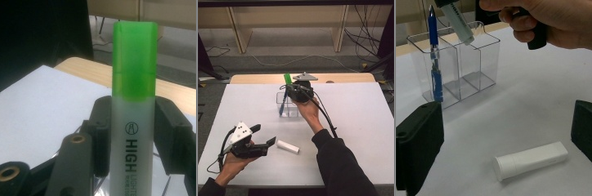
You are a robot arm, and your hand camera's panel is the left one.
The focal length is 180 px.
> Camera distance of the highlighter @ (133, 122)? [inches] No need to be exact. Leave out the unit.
3
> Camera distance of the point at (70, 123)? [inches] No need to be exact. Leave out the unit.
12
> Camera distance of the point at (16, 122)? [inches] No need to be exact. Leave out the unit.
13
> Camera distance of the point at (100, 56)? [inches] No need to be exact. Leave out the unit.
74
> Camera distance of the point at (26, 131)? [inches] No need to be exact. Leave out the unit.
12
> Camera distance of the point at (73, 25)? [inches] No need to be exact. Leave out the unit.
48
